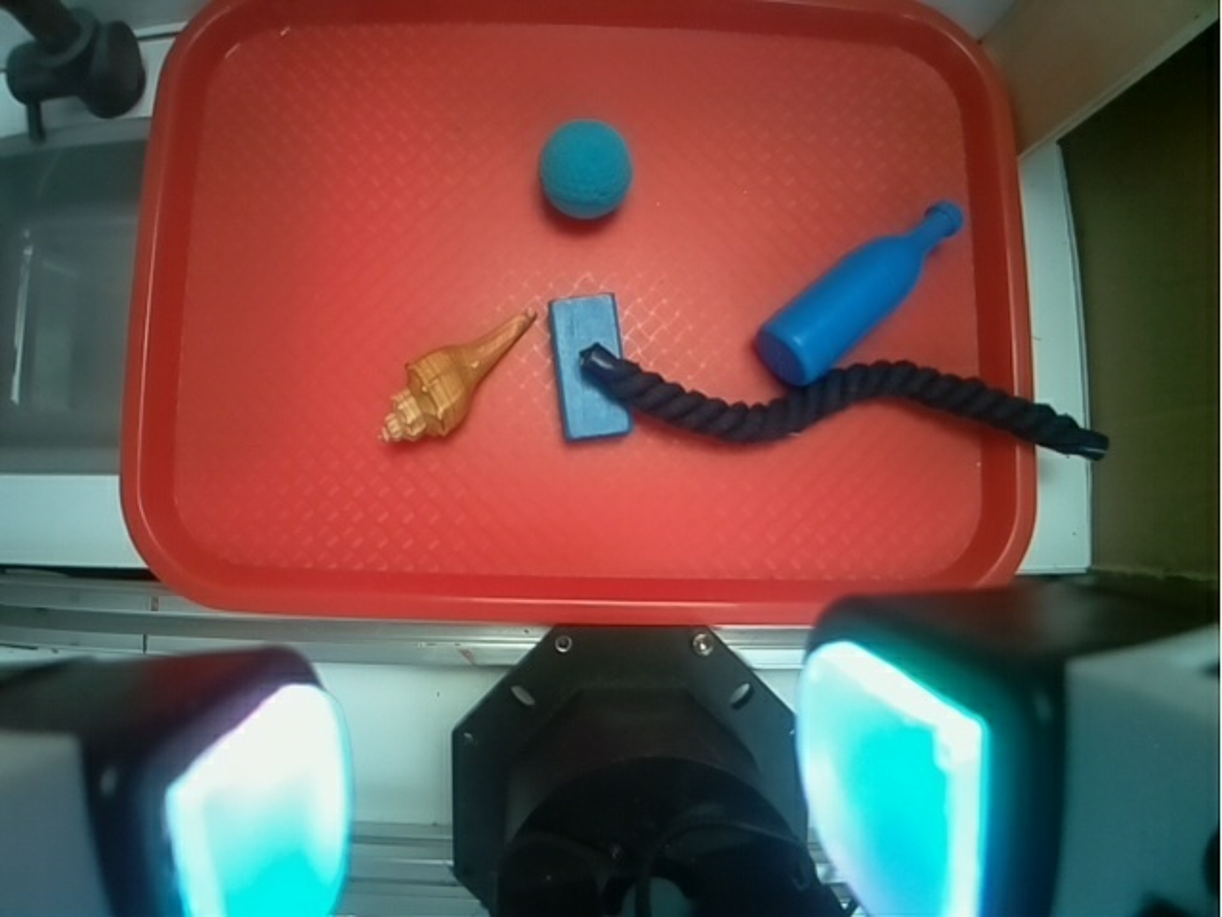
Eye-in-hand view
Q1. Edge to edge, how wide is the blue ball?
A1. about 3.9 centimetres

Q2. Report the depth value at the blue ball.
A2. about 26.0 centimetres

